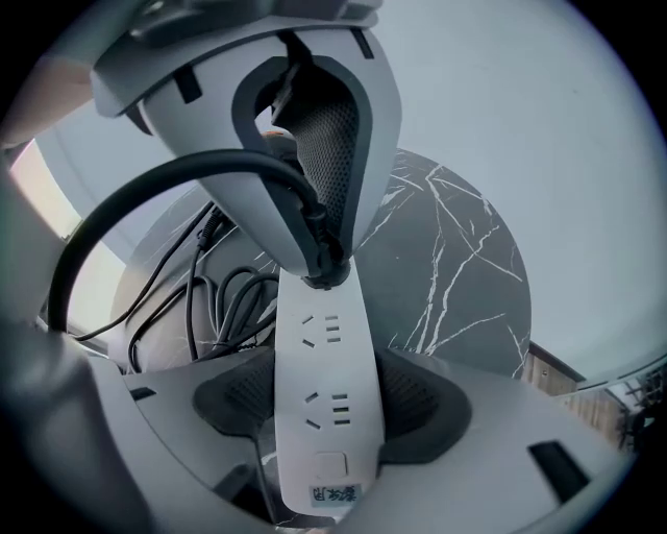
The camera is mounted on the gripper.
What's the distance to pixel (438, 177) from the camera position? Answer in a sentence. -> Pixel (438, 177) sits 9.9 in from the camera.
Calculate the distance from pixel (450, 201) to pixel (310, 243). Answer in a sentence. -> Pixel (310, 243) lies at a distance from pixel (450, 201) of about 9.9 in.
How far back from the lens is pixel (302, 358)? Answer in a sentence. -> From the lens, pixel (302, 358) is about 3.1 in away.
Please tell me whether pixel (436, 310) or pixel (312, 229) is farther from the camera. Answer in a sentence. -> Comparing how far pixel (436, 310) and pixel (312, 229) are from the camera, the farther is pixel (436, 310).
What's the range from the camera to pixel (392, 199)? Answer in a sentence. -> Along the camera's viewing axis, pixel (392, 199) is 8.0 in out.
